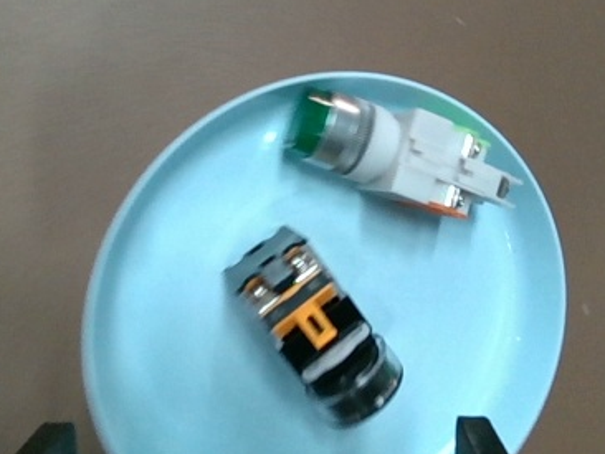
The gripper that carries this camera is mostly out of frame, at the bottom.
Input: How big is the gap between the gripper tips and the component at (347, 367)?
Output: 57 millimetres
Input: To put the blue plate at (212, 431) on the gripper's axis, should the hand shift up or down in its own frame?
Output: down
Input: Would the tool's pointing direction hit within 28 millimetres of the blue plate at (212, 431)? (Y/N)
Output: N
